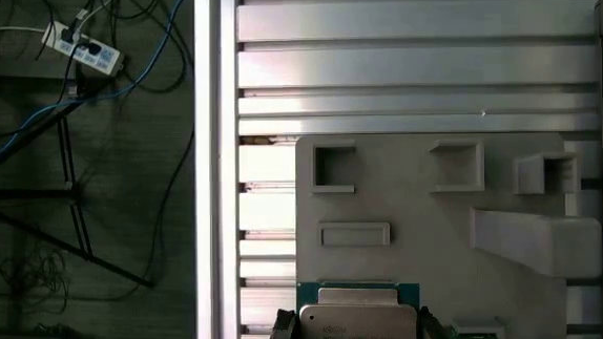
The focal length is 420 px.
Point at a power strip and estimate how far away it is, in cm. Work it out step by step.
Location: (103, 58)
Endpoints: (46, 31), (120, 66)
Size in the image = sqrt((120 - 46)^2 + (66 - 31)^2) = 82 px
Real size ≈ 24.4 cm
Depth = focal length * real size / size in the image = 420 * 24.4 / 82 = 125.0 cm
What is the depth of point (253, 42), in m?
0.356
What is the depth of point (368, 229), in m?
0.329
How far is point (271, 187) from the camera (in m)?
0.352
